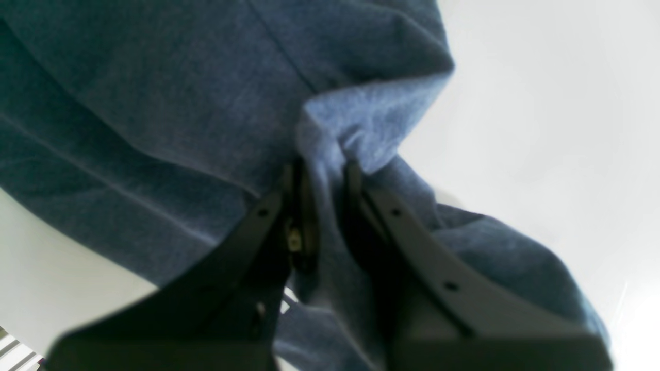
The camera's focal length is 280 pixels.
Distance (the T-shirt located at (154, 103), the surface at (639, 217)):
29.3 cm
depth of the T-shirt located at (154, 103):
13.5 cm
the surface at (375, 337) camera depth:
9.3 cm
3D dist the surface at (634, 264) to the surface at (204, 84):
28.4 cm
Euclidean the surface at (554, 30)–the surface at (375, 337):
19.2 cm
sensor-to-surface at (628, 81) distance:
16.6 cm
